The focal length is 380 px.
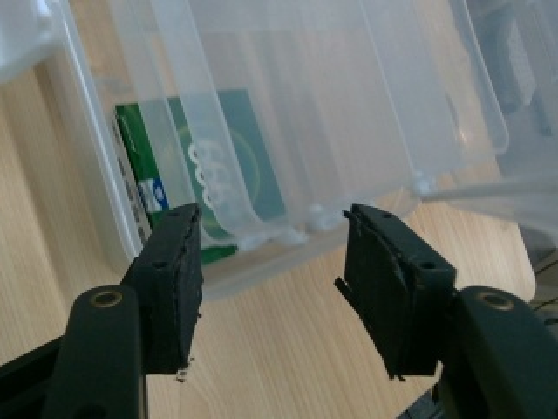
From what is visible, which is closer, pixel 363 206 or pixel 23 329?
pixel 363 206

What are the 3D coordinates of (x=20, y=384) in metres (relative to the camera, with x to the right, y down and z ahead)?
(-0.043, 0.029, 0.059)

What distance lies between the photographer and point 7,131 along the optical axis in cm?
20.4

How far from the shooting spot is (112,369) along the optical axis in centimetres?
5.2

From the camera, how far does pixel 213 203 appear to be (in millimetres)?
180

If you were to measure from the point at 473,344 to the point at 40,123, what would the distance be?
0.797 ft

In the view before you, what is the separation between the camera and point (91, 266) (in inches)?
8.61

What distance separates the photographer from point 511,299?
7.2 centimetres

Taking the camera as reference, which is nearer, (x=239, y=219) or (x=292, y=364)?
(x=239, y=219)

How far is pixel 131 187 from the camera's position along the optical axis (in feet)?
0.545

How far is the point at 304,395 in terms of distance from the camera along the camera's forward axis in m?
0.292

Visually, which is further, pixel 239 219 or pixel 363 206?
pixel 239 219

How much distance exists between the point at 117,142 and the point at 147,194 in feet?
0.091

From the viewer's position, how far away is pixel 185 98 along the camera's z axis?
0.181 metres

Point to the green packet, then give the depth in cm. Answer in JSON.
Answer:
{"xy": [178, 147], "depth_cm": 17.5}

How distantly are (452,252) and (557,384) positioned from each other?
0.401m

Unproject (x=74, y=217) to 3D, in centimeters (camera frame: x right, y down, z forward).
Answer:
(-12.4, 0.5, 21.7)

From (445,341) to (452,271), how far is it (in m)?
0.014
